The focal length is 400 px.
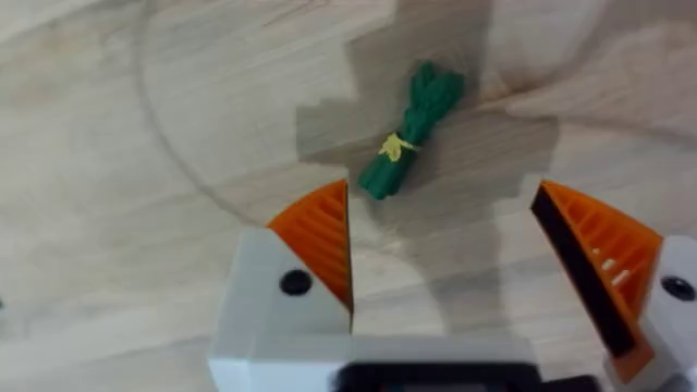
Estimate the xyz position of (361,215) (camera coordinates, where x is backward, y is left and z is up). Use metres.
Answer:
(-0.298, -0.012, -0.011)

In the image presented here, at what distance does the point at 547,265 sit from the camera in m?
0.31

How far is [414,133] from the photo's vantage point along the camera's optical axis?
254 millimetres

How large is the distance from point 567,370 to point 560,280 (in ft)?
0.31

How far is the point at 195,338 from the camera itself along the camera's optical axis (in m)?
0.35

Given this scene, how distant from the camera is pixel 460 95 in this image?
0.840 feet

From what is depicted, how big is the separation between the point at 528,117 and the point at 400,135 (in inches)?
3.35

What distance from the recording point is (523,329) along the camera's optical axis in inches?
13.00

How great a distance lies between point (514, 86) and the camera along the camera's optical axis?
25.4 centimetres

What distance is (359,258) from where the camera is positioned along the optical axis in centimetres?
31.3

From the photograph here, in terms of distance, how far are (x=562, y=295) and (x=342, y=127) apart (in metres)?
0.22

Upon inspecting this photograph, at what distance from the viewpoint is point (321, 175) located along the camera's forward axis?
286mm

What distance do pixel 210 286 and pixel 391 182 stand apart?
17.7 centimetres

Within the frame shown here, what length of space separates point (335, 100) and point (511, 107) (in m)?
0.12

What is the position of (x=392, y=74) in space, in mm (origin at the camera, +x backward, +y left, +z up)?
(-258, -31, 82)

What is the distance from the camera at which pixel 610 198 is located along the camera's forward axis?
281 mm

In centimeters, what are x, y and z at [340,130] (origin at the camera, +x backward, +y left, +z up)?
(-27.3, 0.3, 4.8)
